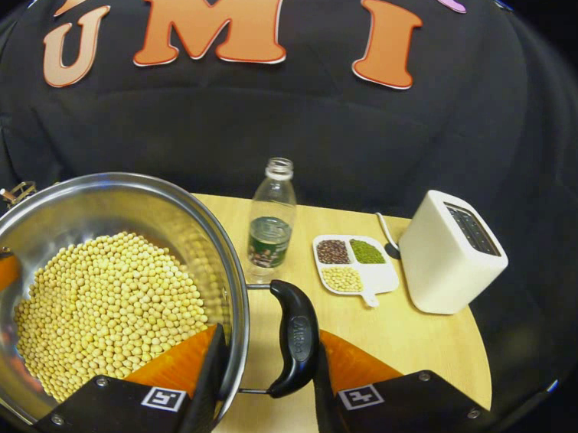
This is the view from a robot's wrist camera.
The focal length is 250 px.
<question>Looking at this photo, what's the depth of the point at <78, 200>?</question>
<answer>roughly 6 inches</answer>
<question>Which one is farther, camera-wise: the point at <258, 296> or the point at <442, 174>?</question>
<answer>the point at <442, 174></answer>
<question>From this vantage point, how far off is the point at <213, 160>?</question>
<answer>roughly 23 inches</answer>
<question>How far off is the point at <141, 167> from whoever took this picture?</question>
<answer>roughly 22 inches</answer>
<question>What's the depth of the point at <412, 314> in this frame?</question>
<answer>roughly 14 inches</answer>
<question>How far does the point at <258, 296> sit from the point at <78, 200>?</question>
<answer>roughly 11 inches</answer>
